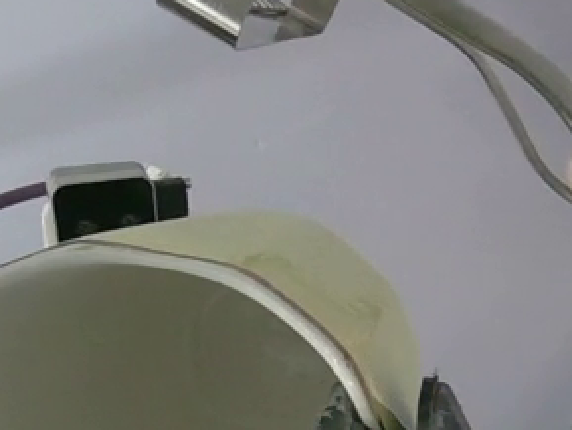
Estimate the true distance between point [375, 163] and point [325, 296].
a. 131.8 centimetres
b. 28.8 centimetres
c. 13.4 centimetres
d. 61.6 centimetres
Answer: d
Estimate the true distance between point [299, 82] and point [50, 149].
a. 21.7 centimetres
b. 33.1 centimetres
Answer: a
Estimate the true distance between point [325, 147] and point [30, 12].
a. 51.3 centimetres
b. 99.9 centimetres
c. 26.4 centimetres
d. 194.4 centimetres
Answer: c
